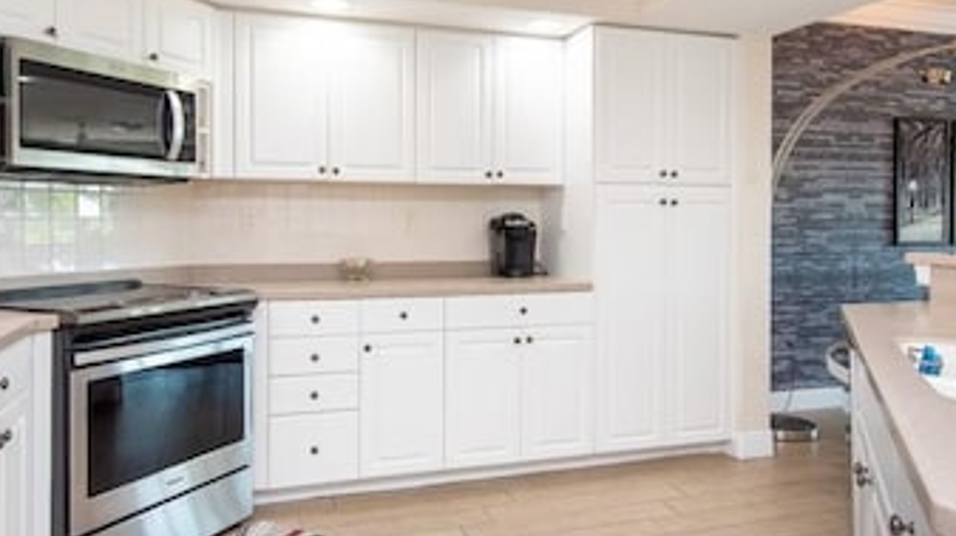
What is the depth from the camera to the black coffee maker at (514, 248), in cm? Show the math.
Edge pixels: (513, 211), (513, 278)
Physical span parallel to the image plane ≈ 34.4 cm
Span in pixels = 278 − 211 = 67 px
Focal length ≈ 750 px
Depth = focal length × physical span / span in pixels = 750 × 34.4 / 67 = 385.1 cm
